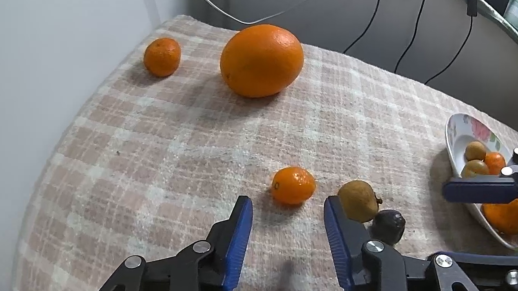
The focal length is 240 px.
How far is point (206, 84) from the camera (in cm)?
20.5
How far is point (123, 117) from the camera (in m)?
0.157
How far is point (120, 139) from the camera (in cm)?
14.4
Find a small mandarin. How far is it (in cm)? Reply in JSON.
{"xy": [293, 185], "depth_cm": 13.8}
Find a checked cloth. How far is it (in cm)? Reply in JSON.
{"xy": [178, 155], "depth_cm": 15.1}
